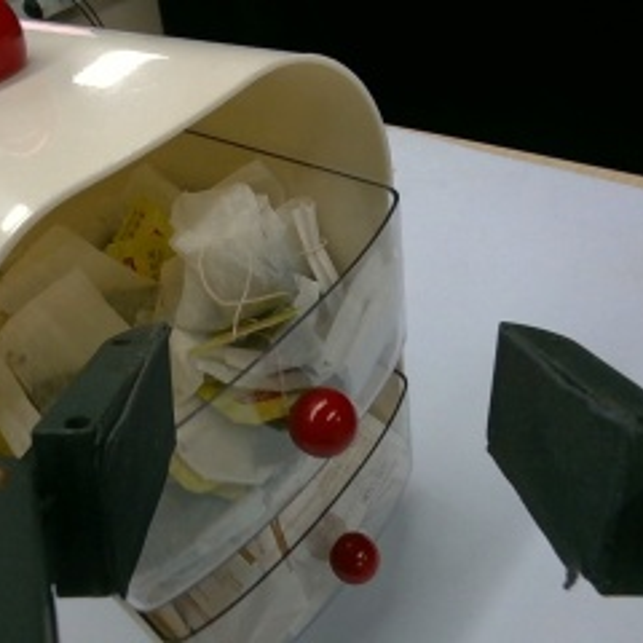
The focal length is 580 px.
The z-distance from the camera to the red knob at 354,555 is 196 millimetres.
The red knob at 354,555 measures 16 millimetres across.
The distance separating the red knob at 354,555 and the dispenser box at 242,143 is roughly 141 millimetres.
